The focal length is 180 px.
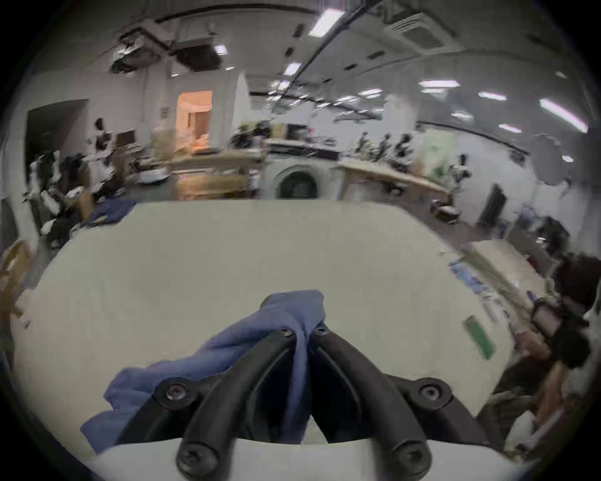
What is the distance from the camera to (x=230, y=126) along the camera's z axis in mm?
4565

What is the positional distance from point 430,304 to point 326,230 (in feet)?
1.50

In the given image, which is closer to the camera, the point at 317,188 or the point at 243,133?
the point at 317,188

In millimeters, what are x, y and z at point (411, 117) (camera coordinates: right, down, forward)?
(3900, -4376, 4503)

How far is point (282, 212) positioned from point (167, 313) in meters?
0.61

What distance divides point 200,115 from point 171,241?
6034 millimetres

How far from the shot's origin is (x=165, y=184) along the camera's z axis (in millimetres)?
2614

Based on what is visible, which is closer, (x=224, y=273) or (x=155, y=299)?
(x=155, y=299)

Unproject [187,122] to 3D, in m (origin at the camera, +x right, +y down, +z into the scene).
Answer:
(-3.618, -3.787, 4.093)

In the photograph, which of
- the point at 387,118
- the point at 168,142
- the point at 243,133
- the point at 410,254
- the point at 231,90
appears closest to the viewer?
the point at 410,254

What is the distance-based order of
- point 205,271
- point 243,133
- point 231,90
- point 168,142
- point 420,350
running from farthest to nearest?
point 231,90, point 243,133, point 168,142, point 205,271, point 420,350

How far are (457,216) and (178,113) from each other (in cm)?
799.7

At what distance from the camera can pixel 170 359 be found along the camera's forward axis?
8.52 inches

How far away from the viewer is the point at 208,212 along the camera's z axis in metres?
0.71

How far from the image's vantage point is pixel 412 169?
2.02 m

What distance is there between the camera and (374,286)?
0.47 meters

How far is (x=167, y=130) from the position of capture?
36.12 inches

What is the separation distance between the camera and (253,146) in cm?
224.4

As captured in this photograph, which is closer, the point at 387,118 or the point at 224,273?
the point at 224,273

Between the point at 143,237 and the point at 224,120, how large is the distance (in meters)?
5.71

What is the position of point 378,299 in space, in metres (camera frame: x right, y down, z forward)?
(0.206, 0.154, 0.428)

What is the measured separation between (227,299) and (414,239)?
0.83 m

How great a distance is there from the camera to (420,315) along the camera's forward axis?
38.7cm
